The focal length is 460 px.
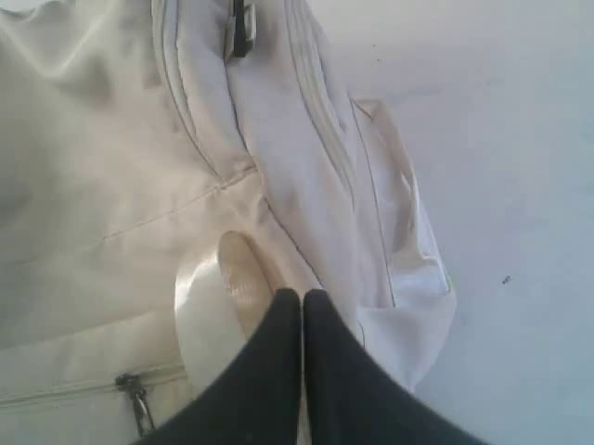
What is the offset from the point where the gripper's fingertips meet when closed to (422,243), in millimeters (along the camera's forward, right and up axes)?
(207, 89, 5)

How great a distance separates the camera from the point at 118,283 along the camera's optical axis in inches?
13.23

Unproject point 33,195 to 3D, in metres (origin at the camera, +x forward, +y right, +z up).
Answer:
(0.375, -0.212, 0.007)

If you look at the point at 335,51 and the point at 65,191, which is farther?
the point at 335,51

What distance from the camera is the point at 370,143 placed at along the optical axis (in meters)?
0.37

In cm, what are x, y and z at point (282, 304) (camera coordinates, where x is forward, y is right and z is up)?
(10.7, -0.3, -2.4)

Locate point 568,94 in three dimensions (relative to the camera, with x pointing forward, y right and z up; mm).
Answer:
(394, 233, 94)

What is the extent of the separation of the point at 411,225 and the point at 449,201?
58 millimetres

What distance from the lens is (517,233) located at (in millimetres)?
344

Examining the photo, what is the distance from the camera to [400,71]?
1.480 feet

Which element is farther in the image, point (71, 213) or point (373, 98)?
point (373, 98)

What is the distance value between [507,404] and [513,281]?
3.27 inches

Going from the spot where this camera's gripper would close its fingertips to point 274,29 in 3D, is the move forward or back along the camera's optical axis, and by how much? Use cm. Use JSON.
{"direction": "forward", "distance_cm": 13.9}

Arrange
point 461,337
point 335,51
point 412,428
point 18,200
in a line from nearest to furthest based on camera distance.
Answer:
point 412,428
point 461,337
point 18,200
point 335,51

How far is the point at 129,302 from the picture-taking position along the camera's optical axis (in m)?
0.33

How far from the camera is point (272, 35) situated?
0.844 ft

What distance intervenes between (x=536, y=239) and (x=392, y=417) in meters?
0.32

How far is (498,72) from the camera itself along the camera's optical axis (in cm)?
42.2

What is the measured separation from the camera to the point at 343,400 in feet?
0.23

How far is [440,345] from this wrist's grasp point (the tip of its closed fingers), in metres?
0.22

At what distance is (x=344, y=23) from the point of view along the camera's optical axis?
50.6 centimetres

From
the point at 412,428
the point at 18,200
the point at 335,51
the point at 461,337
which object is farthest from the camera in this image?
the point at 335,51

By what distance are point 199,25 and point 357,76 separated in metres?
0.24

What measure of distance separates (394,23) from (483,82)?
0.12m

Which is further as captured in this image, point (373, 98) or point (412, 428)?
point (373, 98)

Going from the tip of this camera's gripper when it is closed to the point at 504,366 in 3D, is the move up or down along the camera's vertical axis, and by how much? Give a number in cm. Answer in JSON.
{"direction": "down", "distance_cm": 7.3}

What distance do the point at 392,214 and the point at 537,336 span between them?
4.88 inches
